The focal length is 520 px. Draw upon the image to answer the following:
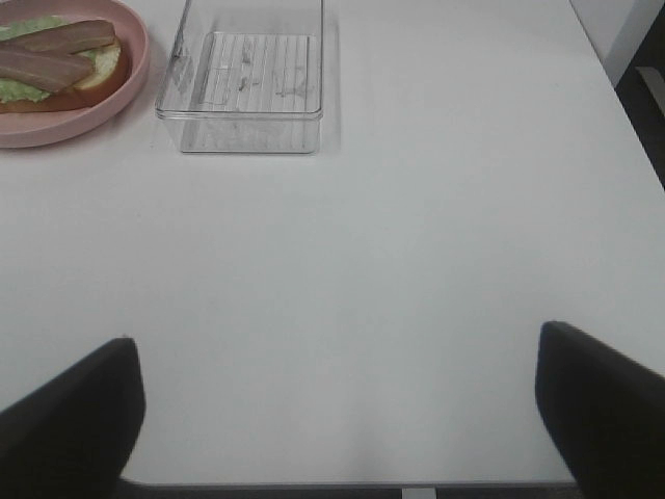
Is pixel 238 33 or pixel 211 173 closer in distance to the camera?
pixel 211 173

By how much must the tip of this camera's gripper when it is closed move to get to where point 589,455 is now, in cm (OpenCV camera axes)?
(4.9, 1.2, -1.9)

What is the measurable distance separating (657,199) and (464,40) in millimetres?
244

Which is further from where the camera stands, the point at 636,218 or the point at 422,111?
the point at 422,111

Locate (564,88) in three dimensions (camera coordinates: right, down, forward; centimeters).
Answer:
(22.1, -13.6, 50.1)

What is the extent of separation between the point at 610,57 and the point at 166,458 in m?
0.521

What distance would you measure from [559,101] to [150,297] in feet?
1.312

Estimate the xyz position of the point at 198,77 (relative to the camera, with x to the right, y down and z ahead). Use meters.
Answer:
(-0.129, -0.148, 0.504)

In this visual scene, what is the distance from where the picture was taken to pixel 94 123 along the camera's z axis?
17.61 inches

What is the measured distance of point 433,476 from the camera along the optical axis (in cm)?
30.5

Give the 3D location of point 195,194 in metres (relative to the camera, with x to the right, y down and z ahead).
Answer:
(-0.111, -0.029, 0.421)

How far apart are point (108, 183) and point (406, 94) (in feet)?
0.910

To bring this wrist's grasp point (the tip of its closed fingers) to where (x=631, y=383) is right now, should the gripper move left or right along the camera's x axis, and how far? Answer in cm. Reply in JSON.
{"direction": "right", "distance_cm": 5.1}

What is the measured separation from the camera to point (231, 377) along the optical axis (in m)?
0.336

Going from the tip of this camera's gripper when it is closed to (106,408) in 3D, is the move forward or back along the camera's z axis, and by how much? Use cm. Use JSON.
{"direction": "back", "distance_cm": 1.8}

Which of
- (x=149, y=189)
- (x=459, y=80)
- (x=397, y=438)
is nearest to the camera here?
(x=397, y=438)

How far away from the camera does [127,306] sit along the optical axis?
14.33 inches

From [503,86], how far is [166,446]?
0.420 meters

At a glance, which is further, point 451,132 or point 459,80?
point 459,80

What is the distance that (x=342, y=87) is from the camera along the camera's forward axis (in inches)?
19.61

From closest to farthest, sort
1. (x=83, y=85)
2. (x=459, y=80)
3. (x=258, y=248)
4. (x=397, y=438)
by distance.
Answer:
(x=397, y=438) → (x=258, y=248) → (x=83, y=85) → (x=459, y=80)

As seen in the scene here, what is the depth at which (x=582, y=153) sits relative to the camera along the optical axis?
0.453 meters

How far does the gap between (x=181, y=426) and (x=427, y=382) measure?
0.511 feet

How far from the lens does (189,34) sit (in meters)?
0.488

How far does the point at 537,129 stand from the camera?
469 mm

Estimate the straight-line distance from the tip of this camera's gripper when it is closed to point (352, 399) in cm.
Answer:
22.2

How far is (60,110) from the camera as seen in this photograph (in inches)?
18.32
